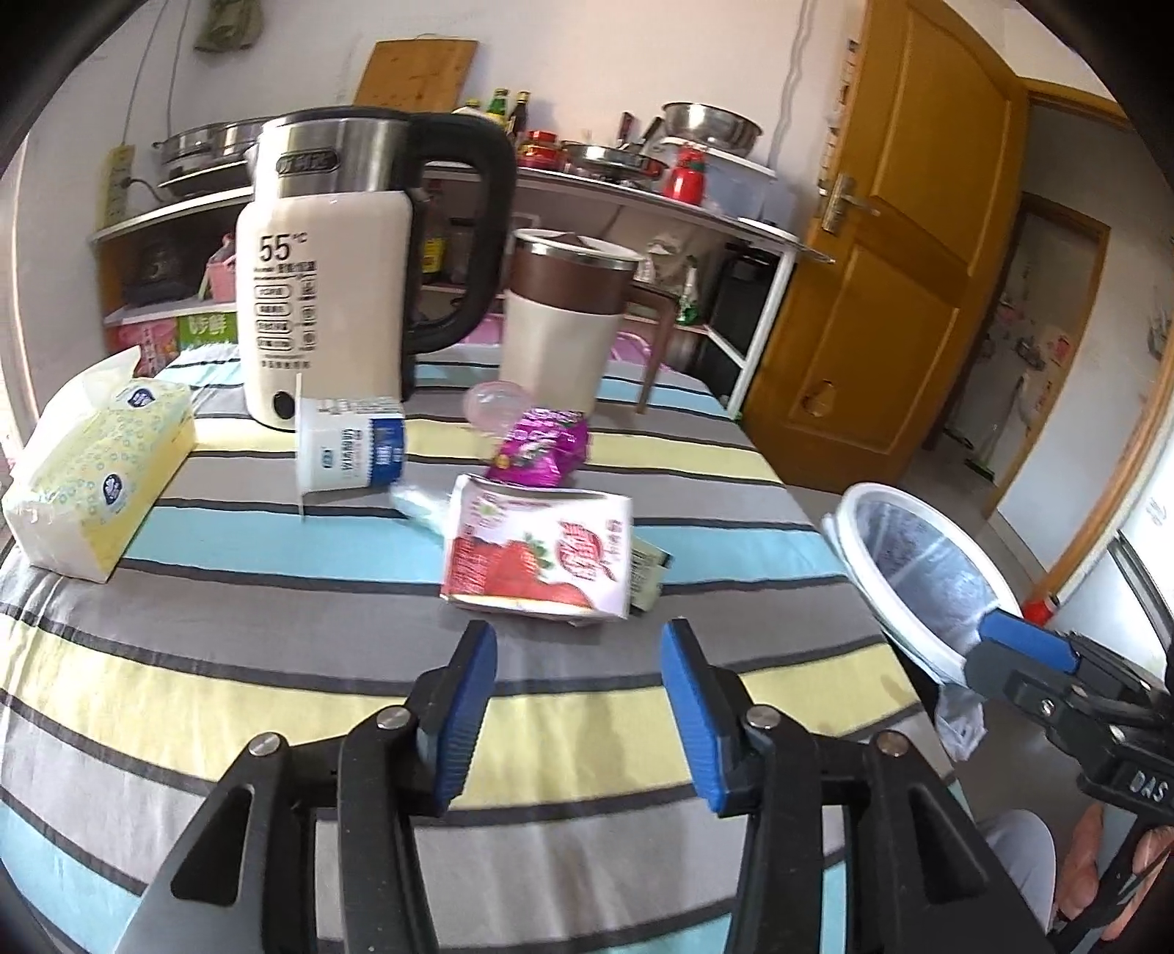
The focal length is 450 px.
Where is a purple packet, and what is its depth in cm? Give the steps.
Location: (544, 445)
Endpoints: (502, 443), (586, 453)
Span in pixels = sqrt((586 - 502)^2 + (453 - 443)^2) = 85 px
Actual span: about 4.9 cm
Depth = focal length * actual span / span in pixels = 450 * 4.9 / 85 = 25.9 cm
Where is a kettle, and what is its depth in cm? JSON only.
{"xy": [332, 223], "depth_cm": 19.3}
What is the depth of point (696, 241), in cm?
114.9
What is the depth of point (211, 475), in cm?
21.2
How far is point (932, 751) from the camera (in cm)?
16.9
